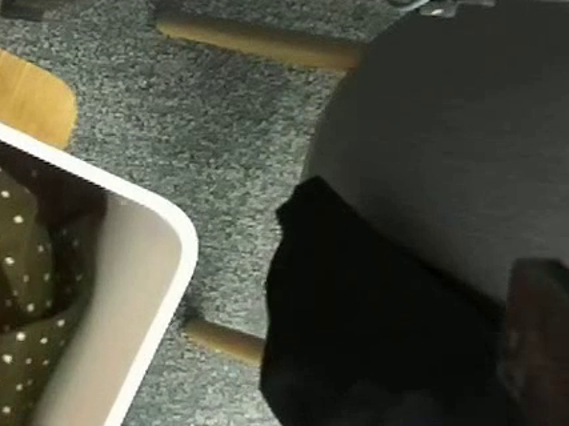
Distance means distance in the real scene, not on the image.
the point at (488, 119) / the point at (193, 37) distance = 22.5in
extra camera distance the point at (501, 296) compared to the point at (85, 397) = 6.0in
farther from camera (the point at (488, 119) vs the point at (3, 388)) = The point at (488, 119)
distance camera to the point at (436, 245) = 26.8in
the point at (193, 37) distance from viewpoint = 46.5in
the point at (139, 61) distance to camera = 49.4in
